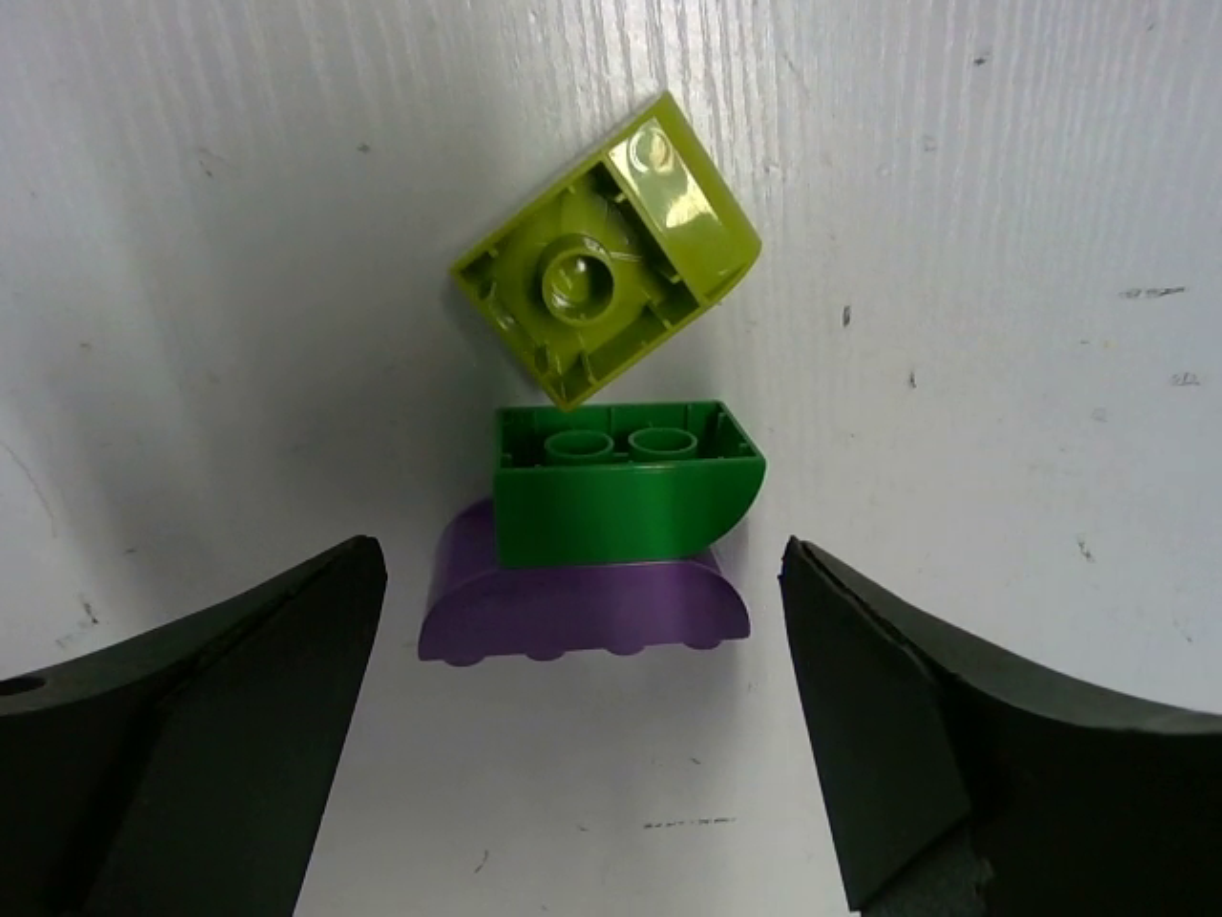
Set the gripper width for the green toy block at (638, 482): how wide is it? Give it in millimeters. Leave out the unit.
46
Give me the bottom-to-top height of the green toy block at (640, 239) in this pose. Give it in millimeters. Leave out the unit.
23
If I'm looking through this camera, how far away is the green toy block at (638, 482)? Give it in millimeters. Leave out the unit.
128
